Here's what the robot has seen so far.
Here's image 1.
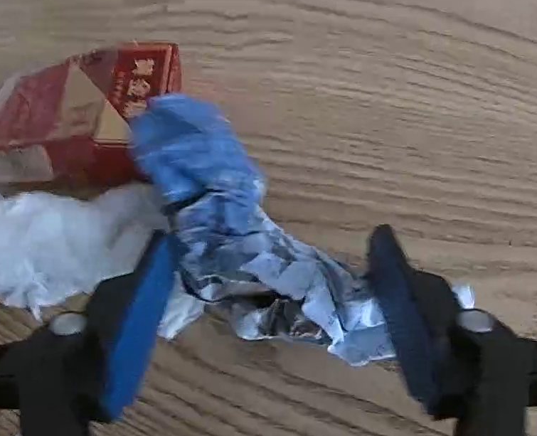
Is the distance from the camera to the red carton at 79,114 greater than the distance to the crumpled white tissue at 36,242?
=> Yes
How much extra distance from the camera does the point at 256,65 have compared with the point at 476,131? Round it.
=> Roughly 3 centimetres
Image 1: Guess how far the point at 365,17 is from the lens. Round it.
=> Roughly 19 centimetres
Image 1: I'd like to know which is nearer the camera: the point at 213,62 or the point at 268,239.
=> The point at 268,239
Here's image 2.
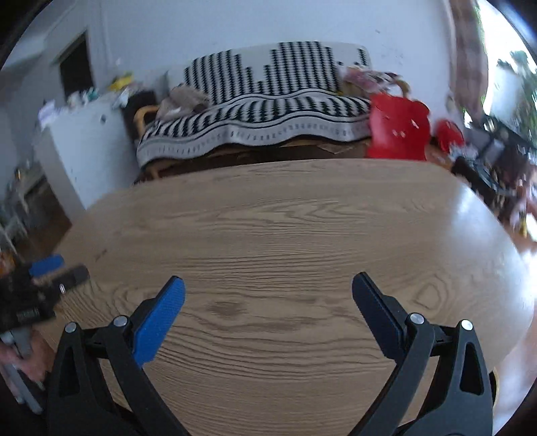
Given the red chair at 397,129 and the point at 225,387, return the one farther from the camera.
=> The red chair at 397,129
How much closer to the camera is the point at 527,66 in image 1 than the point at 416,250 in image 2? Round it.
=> 8 centimetres
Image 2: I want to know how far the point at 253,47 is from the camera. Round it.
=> Roughly 112 centimetres
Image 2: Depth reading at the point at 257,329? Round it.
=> Roughly 21 centimetres
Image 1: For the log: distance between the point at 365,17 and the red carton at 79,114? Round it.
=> Roughly 14 centimetres
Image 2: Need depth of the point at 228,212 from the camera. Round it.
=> Roughly 37 centimetres
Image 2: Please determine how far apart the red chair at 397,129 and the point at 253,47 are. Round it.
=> Roughly 116 centimetres
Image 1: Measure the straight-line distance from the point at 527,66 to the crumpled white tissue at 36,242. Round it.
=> Roughly 21 centimetres
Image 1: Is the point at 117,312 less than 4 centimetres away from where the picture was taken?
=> No
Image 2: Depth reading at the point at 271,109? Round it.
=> Roughly 95 centimetres
